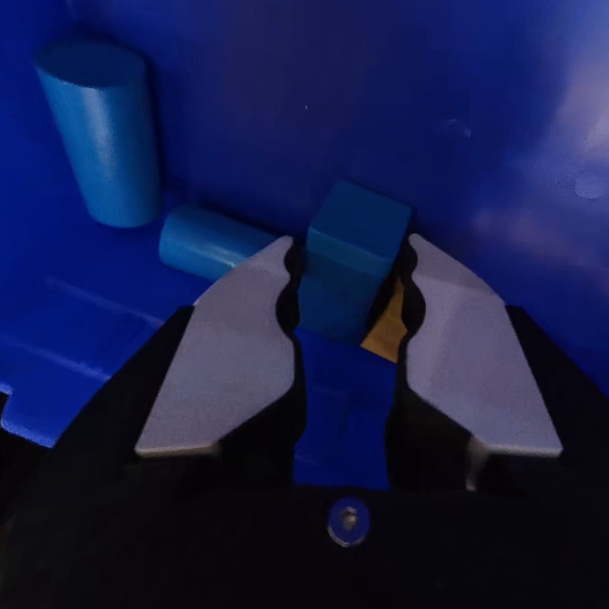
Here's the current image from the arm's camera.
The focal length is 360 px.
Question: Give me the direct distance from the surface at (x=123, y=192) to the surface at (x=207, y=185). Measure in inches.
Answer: ~1.3 inches

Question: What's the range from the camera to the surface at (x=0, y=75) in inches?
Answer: ~4.6 inches

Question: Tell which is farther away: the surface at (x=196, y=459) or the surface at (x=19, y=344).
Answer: the surface at (x=19, y=344)

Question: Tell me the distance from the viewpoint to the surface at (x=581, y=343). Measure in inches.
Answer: ~5.7 inches

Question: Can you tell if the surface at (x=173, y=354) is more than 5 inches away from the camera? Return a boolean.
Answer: false

